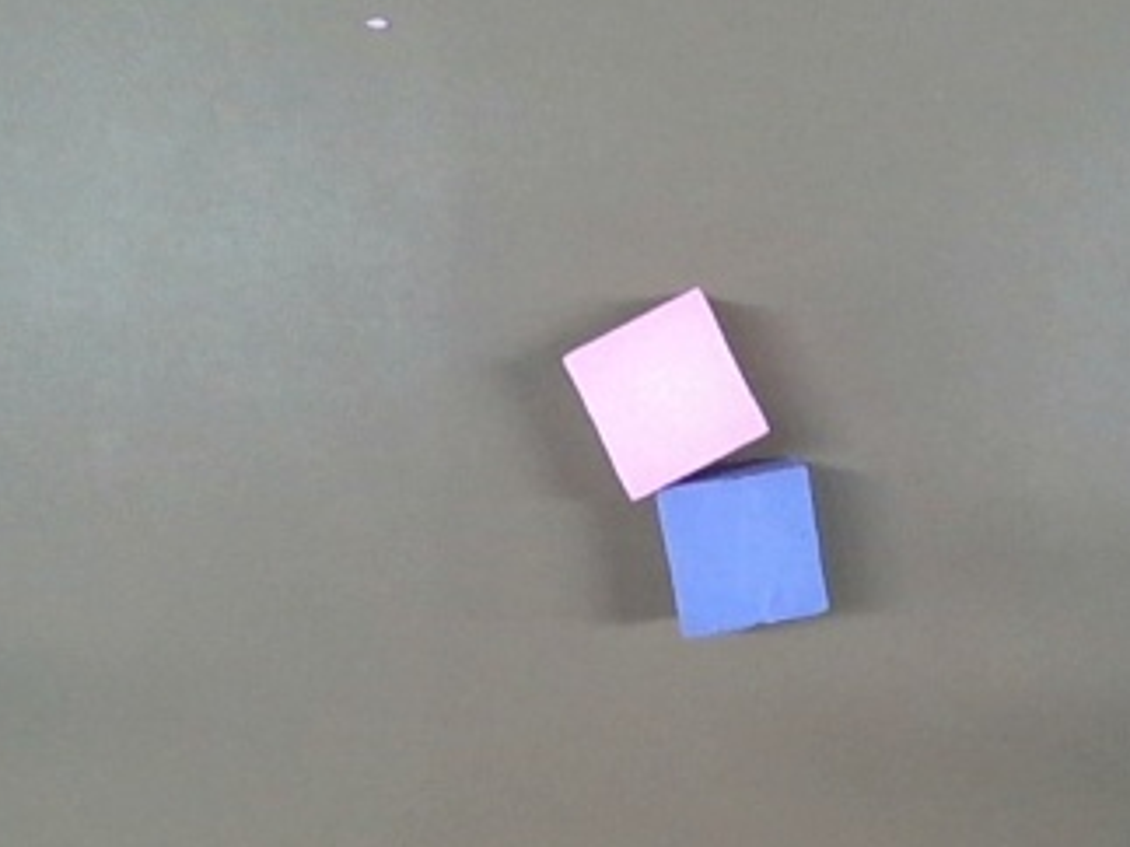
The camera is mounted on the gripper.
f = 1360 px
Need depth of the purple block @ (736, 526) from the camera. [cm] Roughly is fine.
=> 53 centimeters from the camera.
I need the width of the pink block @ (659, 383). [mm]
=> Probably around 59 millimeters.
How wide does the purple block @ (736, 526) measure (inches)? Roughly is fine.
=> About 2 inches, judging by the image.
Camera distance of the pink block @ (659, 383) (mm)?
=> Estimated at 520 millimeters.
